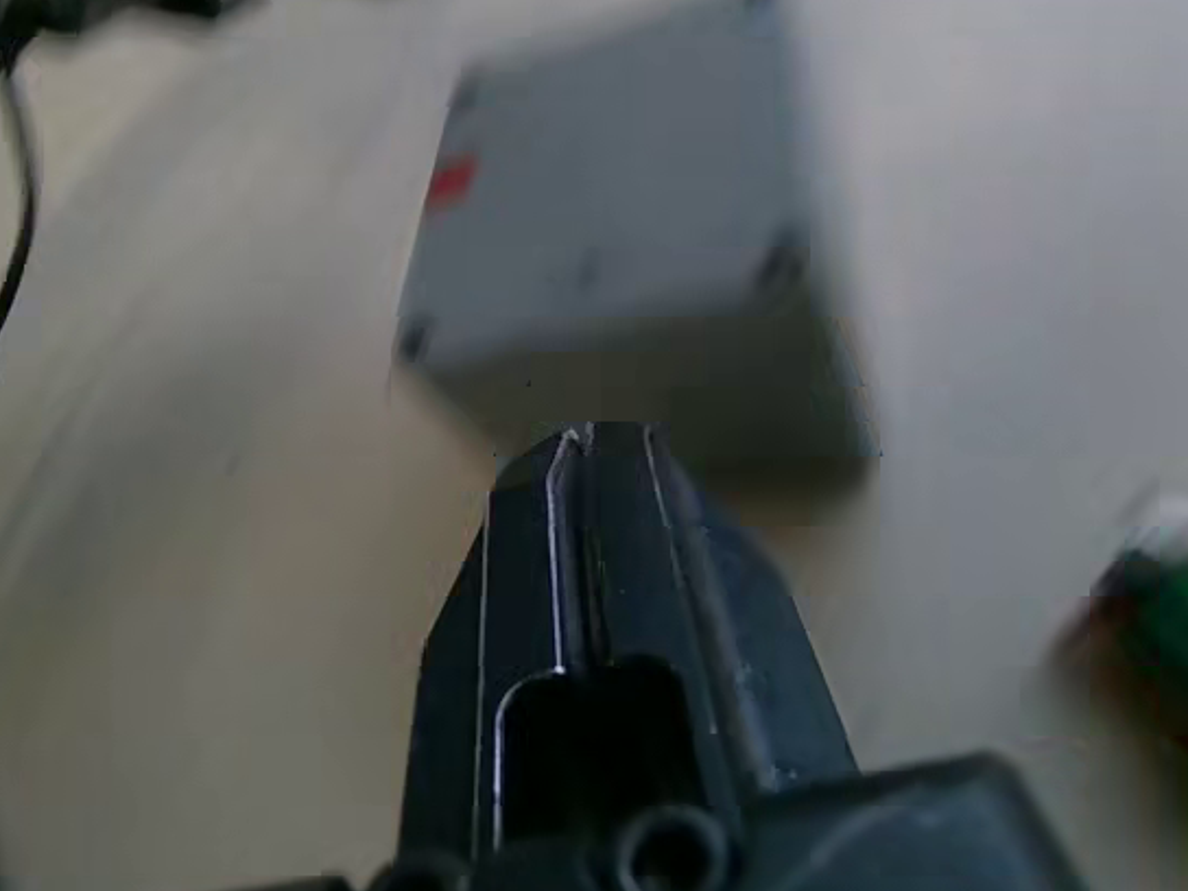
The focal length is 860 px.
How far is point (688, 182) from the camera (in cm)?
13.8
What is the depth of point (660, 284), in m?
0.13
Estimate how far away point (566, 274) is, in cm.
13.8
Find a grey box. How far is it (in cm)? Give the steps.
Position in the image: (625, 263)
Edge pixels: (401, 302), (815, 211)
Apparent size = √((815 - 401)² + (302 - 211)²) = 424 px
Actual size ≈ 7.0 cm
Distance from the camera = focal length × actual size / apparent size = 860 × 7.0 / 424 = 14.2 cm
